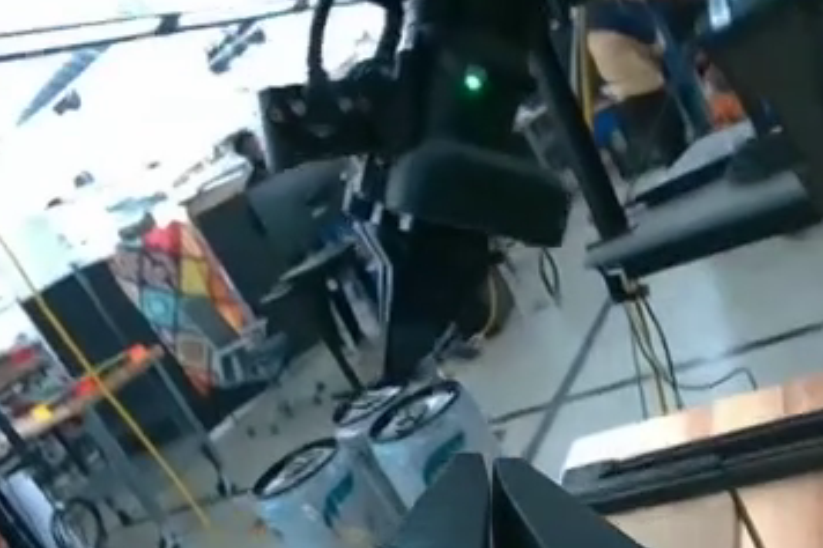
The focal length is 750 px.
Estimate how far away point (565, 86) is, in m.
1.104
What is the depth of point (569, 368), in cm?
354.5
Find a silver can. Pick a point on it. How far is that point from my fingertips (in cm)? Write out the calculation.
Where the fingertips would meet: pixel (489, 487), depth ≈ 11.0 cm
Silver can: pixel (431, 428), depth ≈ 34.1 cm
Ahead = object depth - fingertip depth = 34.1 - 11.0 = 23.1 cm
Right of the fingertips ≈ -0.5 cm
Down from the fingertips ≈ 1.4 cm
Straight-line distance = sqrt(ahead^2 + right^2 + down^2) = sqrt(23.1^2 + (-0.5)^2 + 1.4^2) = 23.1 cm
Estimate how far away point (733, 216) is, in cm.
97.9
